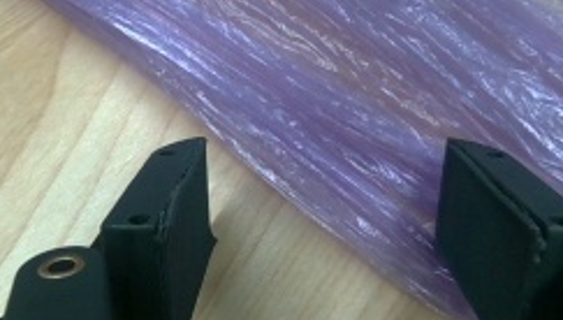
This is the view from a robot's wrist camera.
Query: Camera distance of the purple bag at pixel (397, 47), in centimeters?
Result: Maybe 11.6 centimeters.
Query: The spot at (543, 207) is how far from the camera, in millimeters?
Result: About 71 millimeters.
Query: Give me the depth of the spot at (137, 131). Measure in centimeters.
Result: Its depth is about 12.2 centimeters.
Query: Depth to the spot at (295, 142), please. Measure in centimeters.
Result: Roughly 10.4 centimeters.
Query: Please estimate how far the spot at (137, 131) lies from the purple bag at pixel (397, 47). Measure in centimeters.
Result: Roughly 6.4 centimeters.
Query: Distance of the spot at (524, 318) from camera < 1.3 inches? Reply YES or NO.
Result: NO
